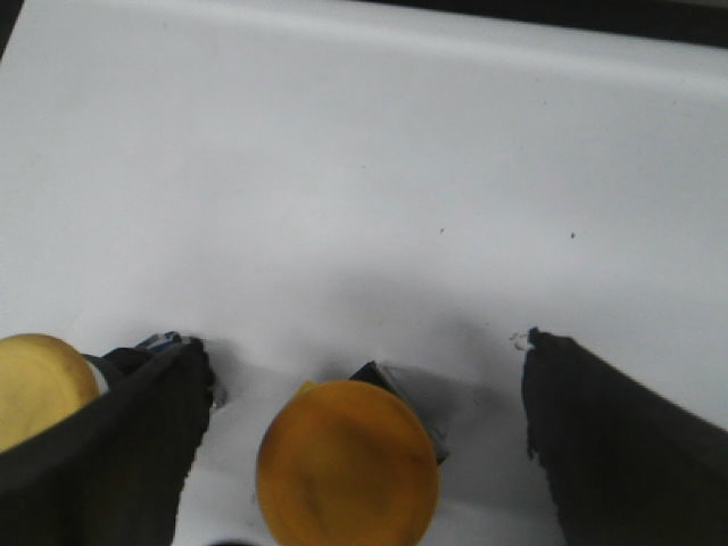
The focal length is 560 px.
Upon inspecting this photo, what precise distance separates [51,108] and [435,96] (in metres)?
0.151

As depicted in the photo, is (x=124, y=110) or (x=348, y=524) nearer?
(x=348, y=524)

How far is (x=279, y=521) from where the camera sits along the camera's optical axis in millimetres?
108

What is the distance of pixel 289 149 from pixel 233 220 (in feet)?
0.110

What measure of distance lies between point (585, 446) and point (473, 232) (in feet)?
0.358

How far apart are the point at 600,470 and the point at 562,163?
0.132m

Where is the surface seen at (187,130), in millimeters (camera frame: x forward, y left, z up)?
(215, 68, 45)

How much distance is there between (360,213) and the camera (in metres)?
0.201

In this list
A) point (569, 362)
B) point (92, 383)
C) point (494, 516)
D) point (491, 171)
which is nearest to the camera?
point (569, 362)

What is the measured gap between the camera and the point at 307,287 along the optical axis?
0.642 feet

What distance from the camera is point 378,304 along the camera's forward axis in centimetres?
19.2

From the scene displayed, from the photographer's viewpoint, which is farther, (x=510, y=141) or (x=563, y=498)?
(x=510, y=141)

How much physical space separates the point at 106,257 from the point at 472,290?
13.2cm

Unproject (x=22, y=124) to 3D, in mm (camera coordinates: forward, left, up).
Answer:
(222, 135, 48)

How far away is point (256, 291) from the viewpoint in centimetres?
19.7

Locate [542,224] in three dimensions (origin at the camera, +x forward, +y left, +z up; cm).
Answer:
(19.4, -6.2, 0.8)

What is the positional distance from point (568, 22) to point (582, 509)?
7.08 inches

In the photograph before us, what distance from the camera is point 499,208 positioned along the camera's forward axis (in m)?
0.196

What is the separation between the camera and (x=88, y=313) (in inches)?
7.87

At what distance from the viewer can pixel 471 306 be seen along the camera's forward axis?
0.620 ft

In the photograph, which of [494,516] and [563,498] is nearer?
[563,498]

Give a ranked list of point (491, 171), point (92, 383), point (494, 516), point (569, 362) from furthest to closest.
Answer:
point (491, 171), point (494, 516), point (92, 383), point (569, 362)

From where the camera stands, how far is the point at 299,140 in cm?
21.0
